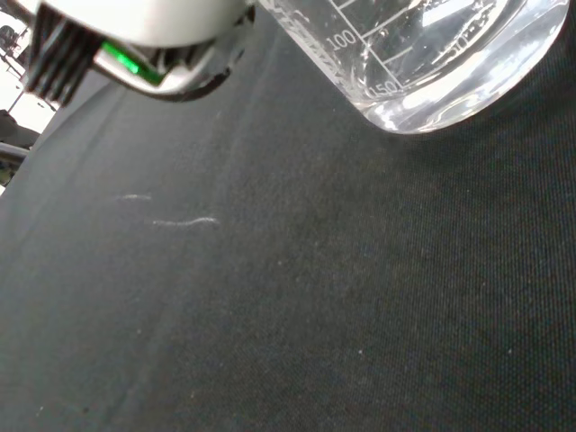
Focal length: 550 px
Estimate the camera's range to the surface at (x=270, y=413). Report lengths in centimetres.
Approximately 13.5cm.
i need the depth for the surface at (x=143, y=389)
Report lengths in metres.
That's 0.182m.
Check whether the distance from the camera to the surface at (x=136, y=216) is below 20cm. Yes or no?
No.
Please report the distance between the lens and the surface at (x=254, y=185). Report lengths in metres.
Roughly 0.210m.
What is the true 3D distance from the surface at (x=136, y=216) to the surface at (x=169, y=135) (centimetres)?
Close to 6.2cm.
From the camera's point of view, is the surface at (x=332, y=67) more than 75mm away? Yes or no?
Yes.
